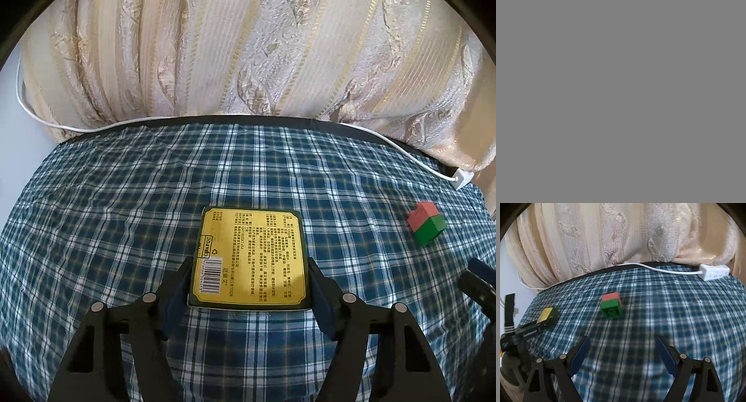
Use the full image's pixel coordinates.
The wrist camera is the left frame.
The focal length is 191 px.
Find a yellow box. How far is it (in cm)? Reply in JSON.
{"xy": [250, 258], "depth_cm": 10.2}
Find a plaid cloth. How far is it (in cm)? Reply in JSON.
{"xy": [124, 217], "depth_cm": 15.6}
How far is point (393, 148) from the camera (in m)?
0.27
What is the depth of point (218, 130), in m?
0.26
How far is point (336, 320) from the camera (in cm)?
6.2
